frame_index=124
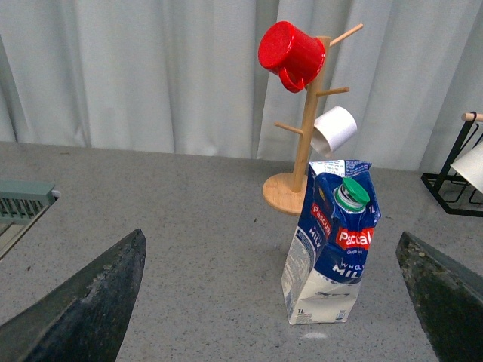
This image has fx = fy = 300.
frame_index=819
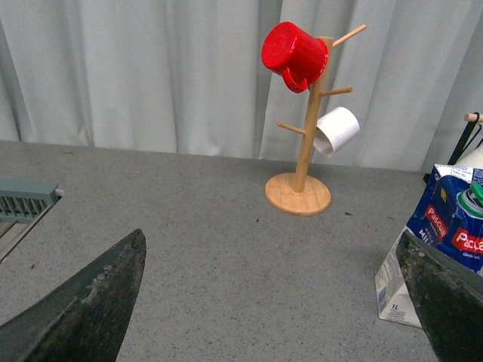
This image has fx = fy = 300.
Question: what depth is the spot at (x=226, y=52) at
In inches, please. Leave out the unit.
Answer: 23.2

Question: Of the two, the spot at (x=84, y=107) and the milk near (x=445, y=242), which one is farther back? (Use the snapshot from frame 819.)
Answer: spot at (x=84, y=107)

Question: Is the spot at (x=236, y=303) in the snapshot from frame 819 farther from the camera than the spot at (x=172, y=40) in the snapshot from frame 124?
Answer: No.

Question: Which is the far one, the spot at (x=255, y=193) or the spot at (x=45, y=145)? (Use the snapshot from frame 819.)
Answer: spot at (x=45, y=145)

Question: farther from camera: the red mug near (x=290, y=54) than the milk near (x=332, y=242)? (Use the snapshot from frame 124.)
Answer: Yes.

